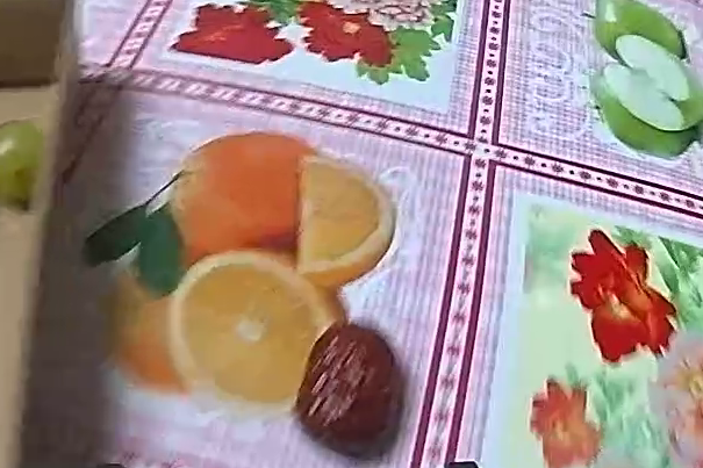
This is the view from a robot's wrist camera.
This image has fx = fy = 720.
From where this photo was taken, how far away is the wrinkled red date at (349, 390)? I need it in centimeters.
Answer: 15.7 cm.
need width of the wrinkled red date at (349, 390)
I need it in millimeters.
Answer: 22 mm.
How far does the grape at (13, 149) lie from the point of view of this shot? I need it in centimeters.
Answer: 18.7 cm.
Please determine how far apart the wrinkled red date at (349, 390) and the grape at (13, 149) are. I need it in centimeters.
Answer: 11.3 cm.
